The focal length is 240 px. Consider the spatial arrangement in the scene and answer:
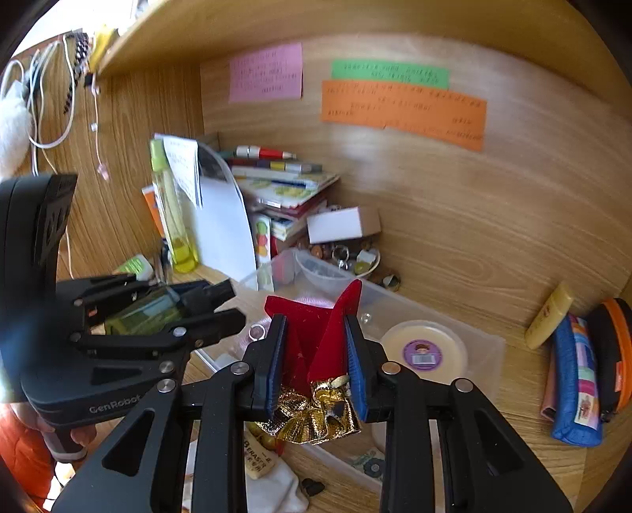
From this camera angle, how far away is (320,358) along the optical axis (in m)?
0.095

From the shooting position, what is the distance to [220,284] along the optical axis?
0.535 ft

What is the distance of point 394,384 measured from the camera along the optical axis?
0.068 m

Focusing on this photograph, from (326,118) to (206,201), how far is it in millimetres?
196

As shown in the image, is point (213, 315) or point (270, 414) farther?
point (213, 315)

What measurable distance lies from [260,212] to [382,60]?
24.2cm

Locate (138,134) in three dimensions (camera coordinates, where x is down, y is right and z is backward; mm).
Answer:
(-212, -288, -286)

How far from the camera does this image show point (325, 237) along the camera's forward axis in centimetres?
29.3

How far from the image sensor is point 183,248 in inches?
13.71

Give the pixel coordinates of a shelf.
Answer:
[236,23]

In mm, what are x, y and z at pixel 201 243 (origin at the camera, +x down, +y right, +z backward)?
(-31, -176, -363)

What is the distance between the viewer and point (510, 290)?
25.6 cm

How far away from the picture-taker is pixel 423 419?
5.1cm

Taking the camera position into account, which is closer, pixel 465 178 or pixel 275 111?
pixel 465 178

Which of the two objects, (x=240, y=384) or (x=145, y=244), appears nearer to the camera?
(x=240, y=384)

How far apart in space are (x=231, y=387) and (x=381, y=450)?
17.3 centimetres

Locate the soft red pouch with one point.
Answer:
(316, 336)

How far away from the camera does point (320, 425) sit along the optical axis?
0.079 m

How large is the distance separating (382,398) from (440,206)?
27.0 centimetres
